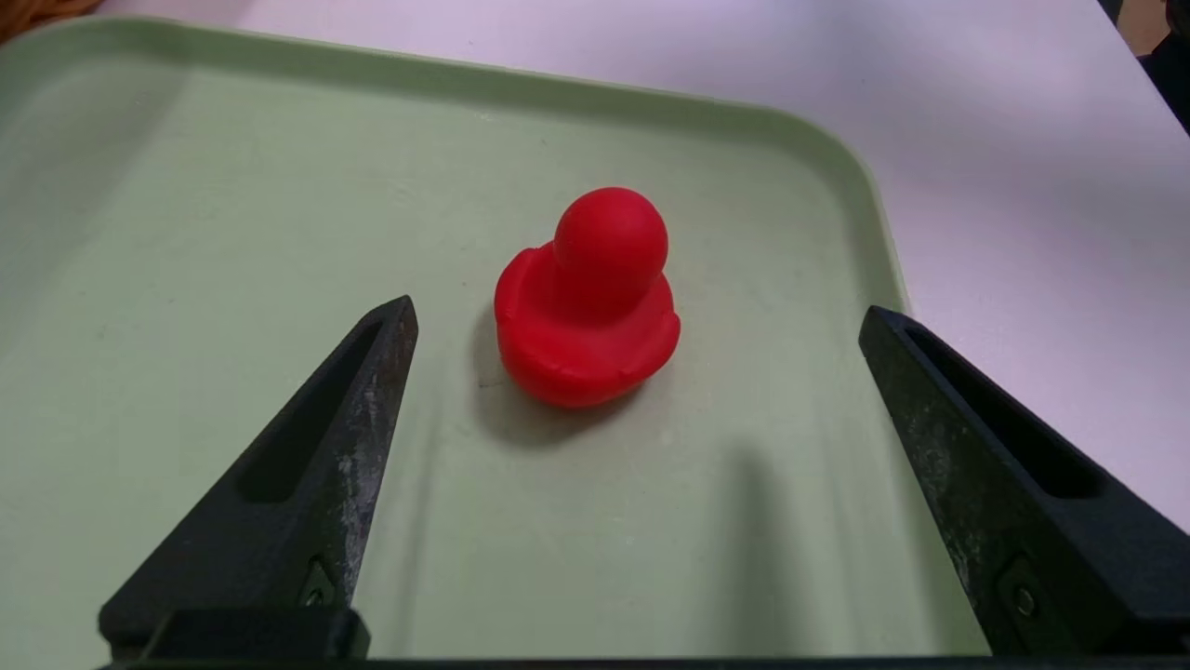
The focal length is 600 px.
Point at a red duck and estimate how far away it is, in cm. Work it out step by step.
Location: (588, 327)
Edges: (570, 206), (599, 405)
Apparent span = √((599 − 570)² + (405 − 206)²) = 201 px
Actual span ≈ 4.6 cm
Distance from the camera = focal length × actual span ÷ apparent span = 600 × 4.6 ÷ 201 = 13.7 cm
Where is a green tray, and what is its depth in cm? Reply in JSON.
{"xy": [233, 234], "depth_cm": 16.6}
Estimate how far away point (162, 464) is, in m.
0.133
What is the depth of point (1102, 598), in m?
0.064
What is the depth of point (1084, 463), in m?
0.080
